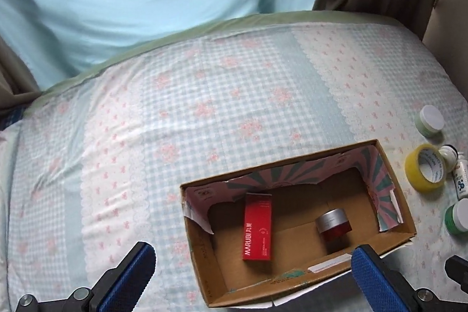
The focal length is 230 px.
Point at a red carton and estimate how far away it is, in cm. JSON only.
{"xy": [257, 214], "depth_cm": 35.5}
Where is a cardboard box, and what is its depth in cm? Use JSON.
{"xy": [353, 178], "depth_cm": 41.2}
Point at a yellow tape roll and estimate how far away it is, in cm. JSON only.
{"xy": [425, 166], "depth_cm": 41.8}
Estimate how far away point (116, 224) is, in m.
0.39
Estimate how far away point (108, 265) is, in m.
0.36
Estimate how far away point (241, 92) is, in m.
0.49
